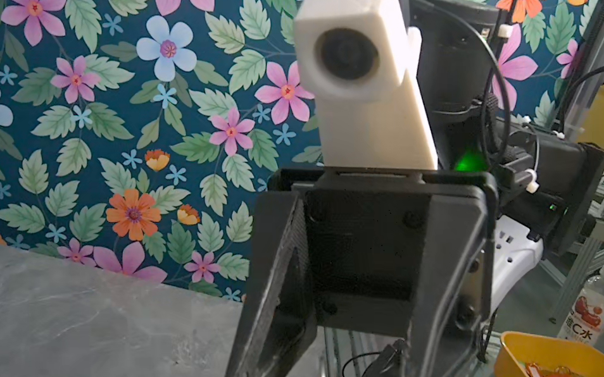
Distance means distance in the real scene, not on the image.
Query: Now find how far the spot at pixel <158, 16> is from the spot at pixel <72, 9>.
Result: Going straight from the spot at pixel <72, 9> to the spot at pixel <158, 16> covers 0.122 m.
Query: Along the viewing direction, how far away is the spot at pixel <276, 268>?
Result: The spot at pixel <276, 268> appears at a camera distance of 0.163 m.
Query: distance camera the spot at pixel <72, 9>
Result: Seen from the camera, the spot at pixel <72, 9> lies at a depth of 0.637 m.
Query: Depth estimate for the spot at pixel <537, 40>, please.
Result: The spot at pixel <537, 40> is at a depth of 0.646 m.
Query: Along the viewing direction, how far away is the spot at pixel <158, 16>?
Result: The depth of the spot at pixel <158, 16> is 0.639 m.
